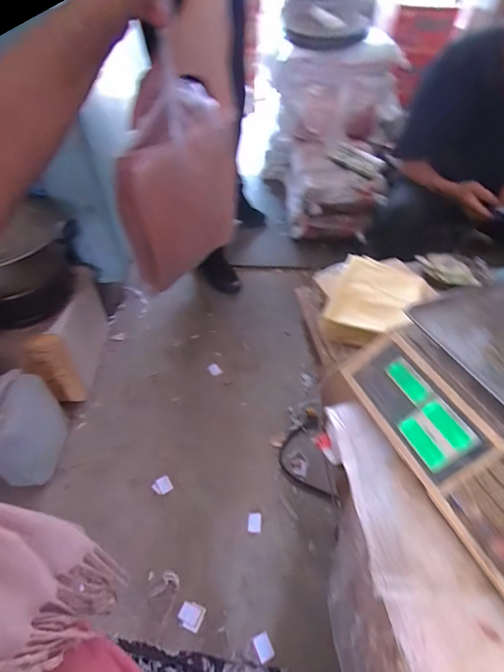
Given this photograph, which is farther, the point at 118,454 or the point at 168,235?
the point at 118,454

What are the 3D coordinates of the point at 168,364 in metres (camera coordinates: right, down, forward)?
(-0.273, 0.095, 1.205)

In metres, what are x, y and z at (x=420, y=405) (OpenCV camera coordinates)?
(0.207, 0.085, 0.452)

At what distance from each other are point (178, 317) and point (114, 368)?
0.29 meters

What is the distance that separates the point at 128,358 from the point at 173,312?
0.884ft

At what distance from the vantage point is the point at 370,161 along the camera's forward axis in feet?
5.21

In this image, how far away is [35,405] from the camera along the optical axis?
85.2 centimetres

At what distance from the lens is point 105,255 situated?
3.486 feet

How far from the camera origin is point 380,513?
411 mm

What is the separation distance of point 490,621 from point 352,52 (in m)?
2.14

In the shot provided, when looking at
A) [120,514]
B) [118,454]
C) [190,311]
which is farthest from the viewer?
[190,311]

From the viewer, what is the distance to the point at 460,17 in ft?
6.22

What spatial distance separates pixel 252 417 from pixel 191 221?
635 mm

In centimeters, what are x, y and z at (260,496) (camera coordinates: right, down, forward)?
(2.1, 39.8, 91.1)

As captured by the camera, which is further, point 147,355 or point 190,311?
point 190,311

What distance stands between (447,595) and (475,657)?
1.81 inches

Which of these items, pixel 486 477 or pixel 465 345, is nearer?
pixel 486 477

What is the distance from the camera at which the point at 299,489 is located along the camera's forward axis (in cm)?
93.0

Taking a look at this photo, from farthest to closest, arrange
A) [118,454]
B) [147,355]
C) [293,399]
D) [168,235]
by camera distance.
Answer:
[147,355]
[293,399]
[118,454]
[168,235]

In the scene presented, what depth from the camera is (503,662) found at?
0.32 metres

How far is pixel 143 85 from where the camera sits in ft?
1.53

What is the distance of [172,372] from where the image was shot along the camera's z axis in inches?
46.75

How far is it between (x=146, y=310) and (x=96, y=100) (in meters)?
0.83
